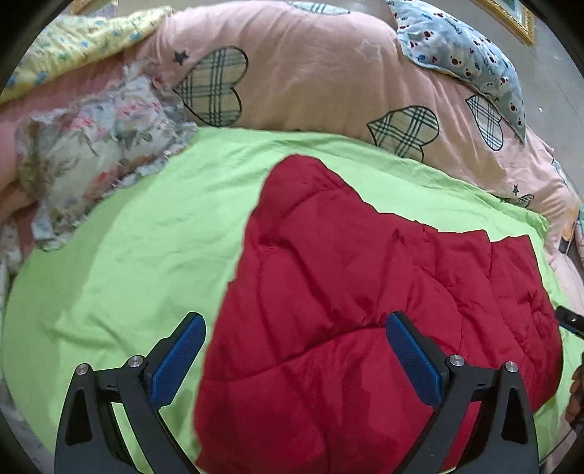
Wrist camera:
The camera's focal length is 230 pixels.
So how far away from us is the surface at 476,196 in this picture (inches)? Approximately 16.9 inches.
Give me the depth of the surface at 157,231. I need it in inches. 12.1 inches from the camera.
Check whether the surface at 110,163 lies at a greater depth than the surface at 257,100. no
